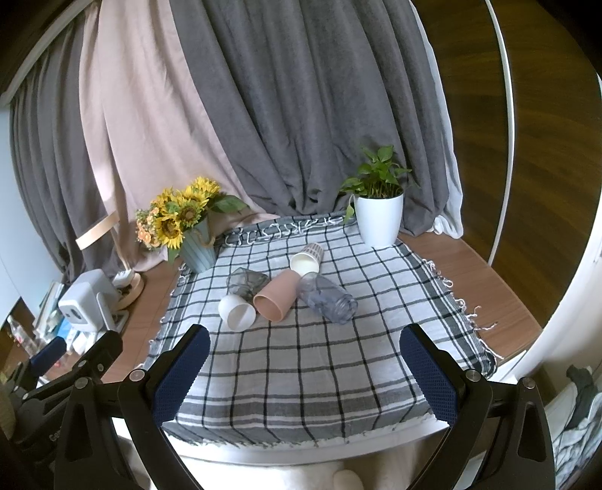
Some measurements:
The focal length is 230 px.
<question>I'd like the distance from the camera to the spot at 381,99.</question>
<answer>Its depth is about 49.1 cm.</answer>
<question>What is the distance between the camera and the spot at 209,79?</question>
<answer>Roughly 47.5 cm from the viewpoint.</answer>
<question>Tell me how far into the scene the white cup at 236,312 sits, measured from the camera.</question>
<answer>Maybe 45.0 cm.</answer>
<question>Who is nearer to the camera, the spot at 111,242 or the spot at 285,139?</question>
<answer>the spot at 285,139</answer>
